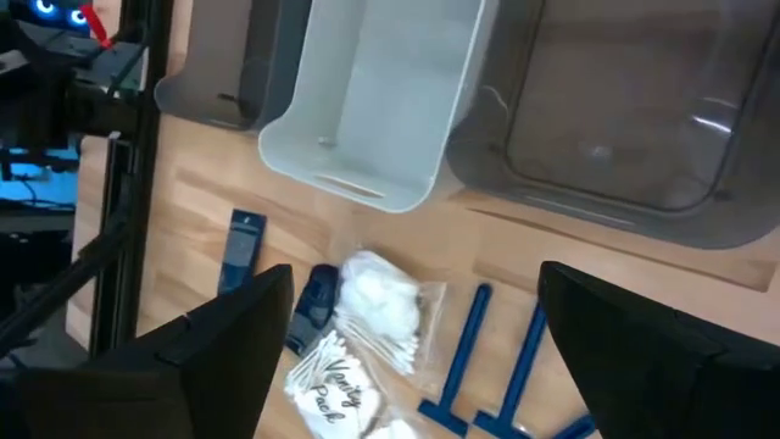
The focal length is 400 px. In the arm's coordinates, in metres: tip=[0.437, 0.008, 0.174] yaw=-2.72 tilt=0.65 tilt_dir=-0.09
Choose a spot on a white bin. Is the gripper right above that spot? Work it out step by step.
White bin: at (394, 50)
Going straight down, the gripper lands at: (556, 232)
Gap right in the picture ~ -0.121 m
Gap up in the picture ~ 0.136 m
Picture right, in the arm's axes = (cos(yaw), sin(yaw)) = (cos(-2.72), sin(-2.72)) = (-0.912, -0.409)
Picture up, in the arm's axes = (-sin(yaw), cos(yaw)) = (0.409, -0.912)
Move = gap right * picture right + gap up * picture up = -0.121 * (-0.912, -0.409) + 0.136 * (0.409, -0.912) = (0.166, -0.075) m
Target = tip + move = (0.437, 0.008) + (0.166, -0.075) = (0.603, -0.067) m
Distance to move = sqrt(0.166**2 + (-0.075)**2) = 0.182 m
Lined up (within 0.02 m)? 0.182 >= 0.02, so no
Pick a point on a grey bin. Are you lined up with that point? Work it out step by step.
Grey bin: at (616, 133)
Going straight down, the gripper lands at: (556, 232)
Gap right in the picture ~ 0.032 m
Gap up in the picture ~ 0.061 m
Picture right, in the arm's axes = (cos(yaw), sin(yaw)) = (cos(-2.72), sin(-2.72)) = (-0.912, -0.409)
Picture up, in the arm's axes = (-sin(yaw), cos(yaw)) = (0.409, -0.912)
Move = gap right * picture right + gap up * picture up = 0.032 * (-0.912, -0.409) + 0.061 * (0.409, -0.912) = (-0.004, -0.069) m
Target = tip + move = (0.437, 0.008) + (-0.004, -0.069) = (0.433, -0.061) m
Distance to move = sqrt((-0.004)**2 + (-0.069)**2) = 0.069 m
Lined up (within 0.02 m)? 0.069 >= 0.02, so no
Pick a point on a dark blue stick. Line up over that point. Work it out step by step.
Dark blue stick: at (434, 410)
Going straight down, the gripper lands at: (556, 232)
Gap right in the picture ~ -0.081 m
Gap up in the picture ~ -0.139 m
Picture right, in the arm's axes = (cos(yaw), sin(yaw)) = (cos(-2.72), sin(-2.72)) = (-0.912, -0.409)
Picture up, in the arm's axes = (-sin(yaw), cos(yaw)) = (0.409, -0.912)
Move = gap right * picture right + gap up * picture up = -0.081 * (-0.912, -0.409) + (-0.139) * (0.409, -0.912) = (0.017, 0.160) m
Target = tip + move = (0.437, 0.008) + (0.017, 0.160) = (0.454, 0.168) m
Distance to move = sqrt(0.017**2 + 0.160**2) = 0.161 m
Lined up already (within 0.02 m)? 0.161 >= 0.02, so no
